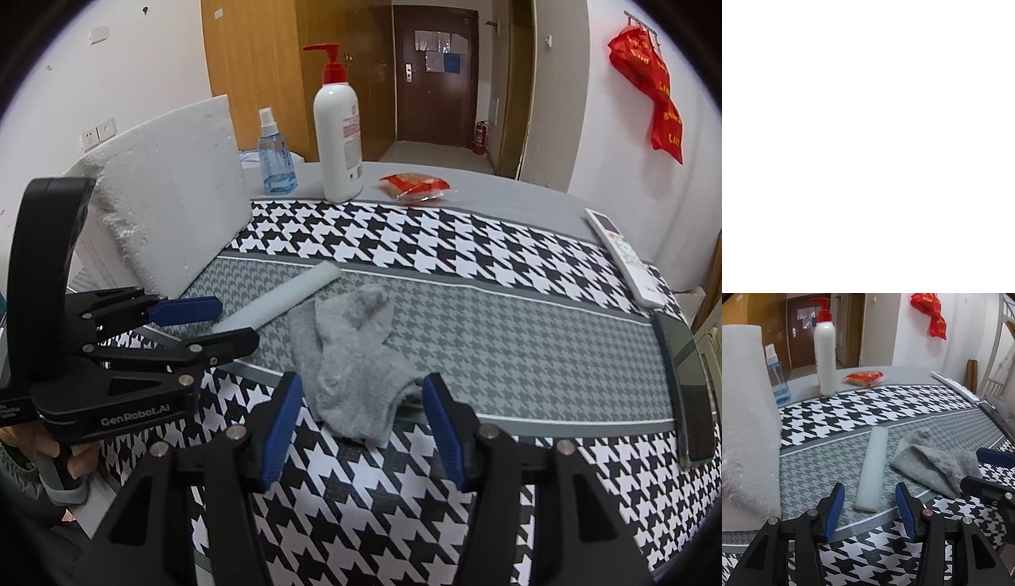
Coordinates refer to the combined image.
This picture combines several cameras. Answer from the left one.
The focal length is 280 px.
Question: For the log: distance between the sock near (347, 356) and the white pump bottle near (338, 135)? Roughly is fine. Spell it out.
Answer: twenty-four centimetres

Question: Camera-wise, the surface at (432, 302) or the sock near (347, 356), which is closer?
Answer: the sock near (347, 356)

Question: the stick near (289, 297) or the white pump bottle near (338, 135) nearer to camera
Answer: the stick

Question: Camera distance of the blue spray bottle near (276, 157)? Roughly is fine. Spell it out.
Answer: thirty-two centimetres

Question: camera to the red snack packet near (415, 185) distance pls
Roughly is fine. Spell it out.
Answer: thirty centimetres

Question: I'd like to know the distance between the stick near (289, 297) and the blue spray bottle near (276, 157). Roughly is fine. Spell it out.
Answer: twenty-four centimetres

